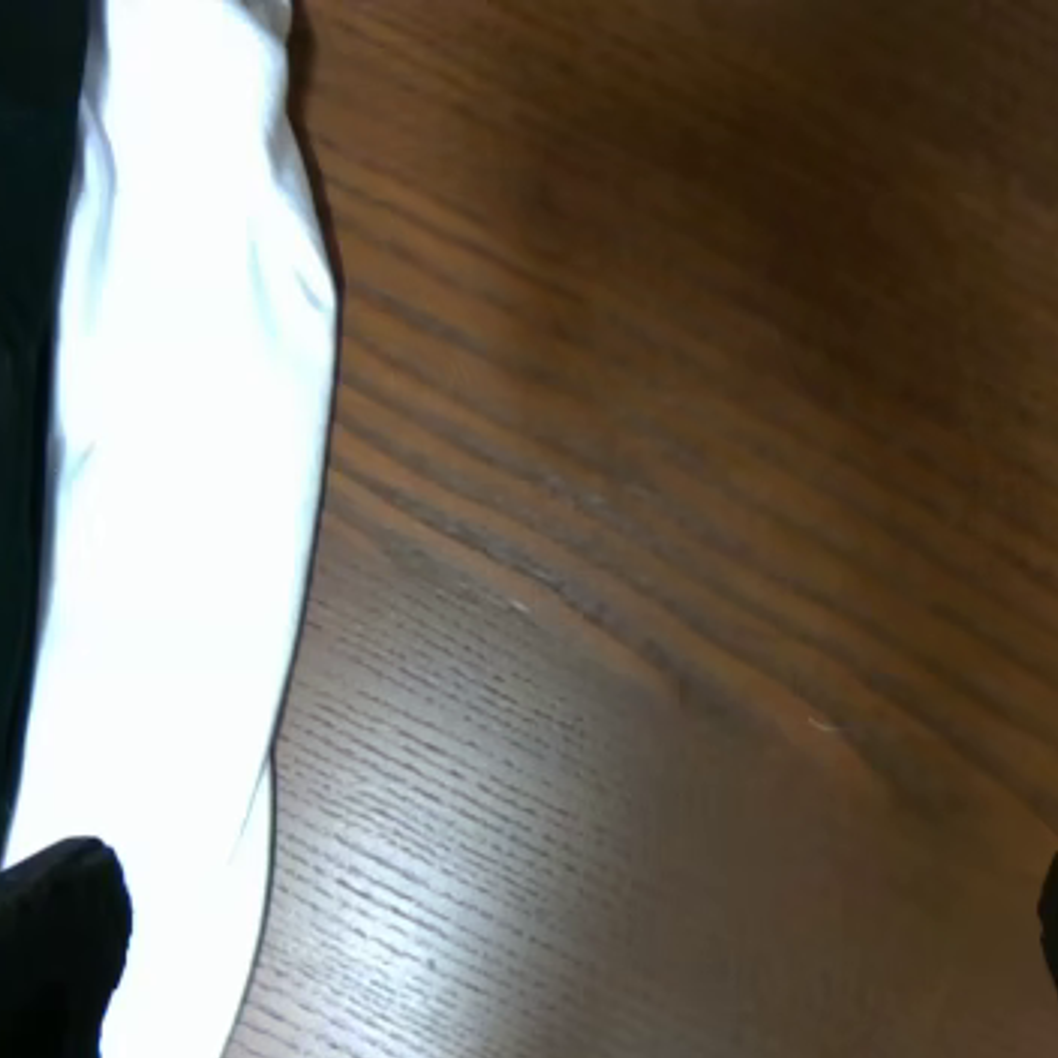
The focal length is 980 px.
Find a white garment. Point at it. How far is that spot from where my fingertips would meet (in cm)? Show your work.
Where the fingertips would meet: at (580, 887), depth ≈ 9.5 cm
White garment: at (199, 296), depth ≈ 21.9 cm
Ahead = object depth - fingertip depth = 21.9 - 9.5 = 12.4 cm
Right of the fingertips ≈ -8.7 cm
Down from the fingertips ≈ -8.9 cm
Straight-line distance = sqrt(ahead^2 + right^2 + down^2) = sqrt(12.4^2 + (-8.7)^2 + (-8.9)^2) = 17.6 cm
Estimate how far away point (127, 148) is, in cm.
21.4
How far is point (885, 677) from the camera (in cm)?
23.9
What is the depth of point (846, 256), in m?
0.228
